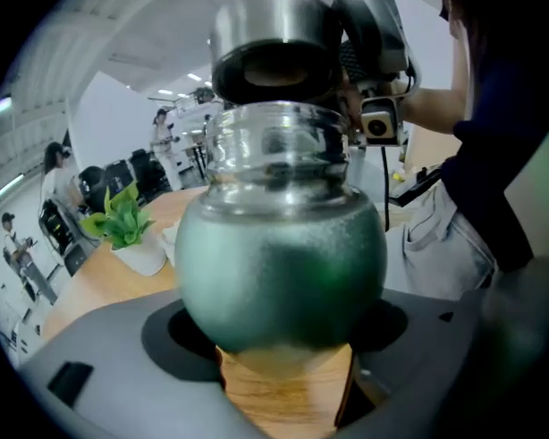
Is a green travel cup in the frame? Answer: Yep.
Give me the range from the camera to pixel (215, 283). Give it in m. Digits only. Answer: 0.054
